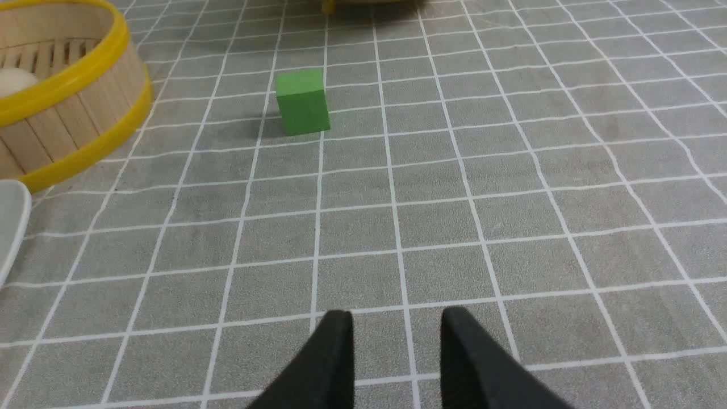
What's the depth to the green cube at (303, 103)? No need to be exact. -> 39cm
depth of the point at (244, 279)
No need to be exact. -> 30cm
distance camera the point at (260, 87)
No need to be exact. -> 47cm
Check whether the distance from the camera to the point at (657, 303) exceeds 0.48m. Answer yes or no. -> no
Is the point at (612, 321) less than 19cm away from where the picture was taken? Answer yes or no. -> no
